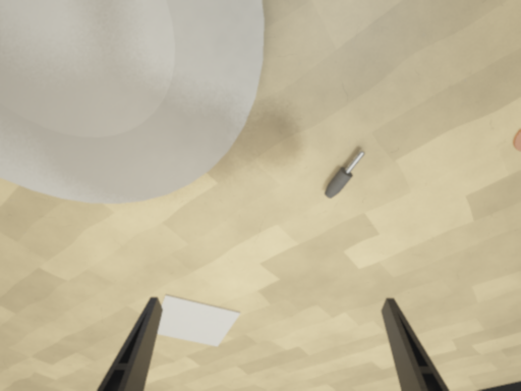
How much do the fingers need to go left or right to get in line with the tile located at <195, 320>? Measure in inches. 3.0 to the left
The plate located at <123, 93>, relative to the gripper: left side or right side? left
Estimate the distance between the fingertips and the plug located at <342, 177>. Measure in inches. 4.4
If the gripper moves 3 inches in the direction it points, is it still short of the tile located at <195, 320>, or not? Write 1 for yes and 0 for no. 1
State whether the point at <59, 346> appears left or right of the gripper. left
